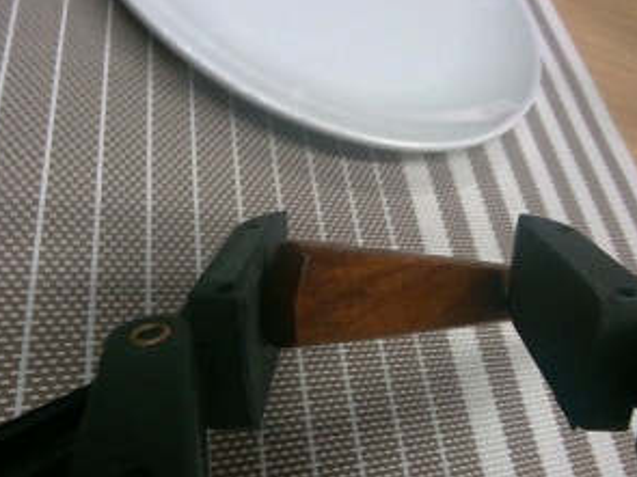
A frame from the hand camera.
**Question:** Estimate, in the real 3D scene, the distance from the spot at <143, 385> to the wooden handle at <387, 290>. Tell me briefly.
**Answer:** About 5.0 cm, straight-line.

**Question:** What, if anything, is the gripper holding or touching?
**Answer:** The gripper is holding a reddish-brown wooden object between its jaws.

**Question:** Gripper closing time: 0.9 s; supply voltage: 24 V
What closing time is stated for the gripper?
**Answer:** 0.9 s

**Question:** Between the wooden handle at <387, 290> and the spot at <143, 385>, which is further from where the shot was taken? Tell me briefly.
**Answer:** The wooden handle at <387, 290>, I'd say.

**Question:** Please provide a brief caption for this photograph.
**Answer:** Robotic gripper at work above a tabletop

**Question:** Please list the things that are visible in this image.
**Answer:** The image shows a white plate, a striped woven mat, a brown wooden piece, dark gripper jaws and part of a light wooden surface.

**Question:** Find the distance between the spot at <471, 426> and the camera. Tell me briefly.
**Answer:** 13.7 cm, roughly.

